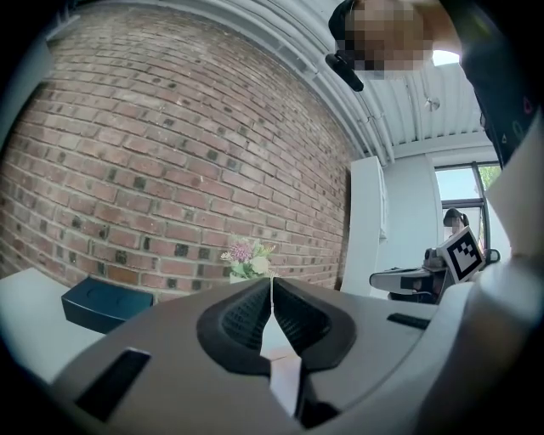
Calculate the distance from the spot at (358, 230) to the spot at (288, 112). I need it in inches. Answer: 42.0 in
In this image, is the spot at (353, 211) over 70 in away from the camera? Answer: No.
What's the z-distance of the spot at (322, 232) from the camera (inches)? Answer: Somewhere near 34.1 in.
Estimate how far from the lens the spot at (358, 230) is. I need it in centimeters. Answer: Depth: 97.8 cm.
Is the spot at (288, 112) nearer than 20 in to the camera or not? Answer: No.
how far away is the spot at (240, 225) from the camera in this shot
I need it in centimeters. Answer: That's 50.7 cm.
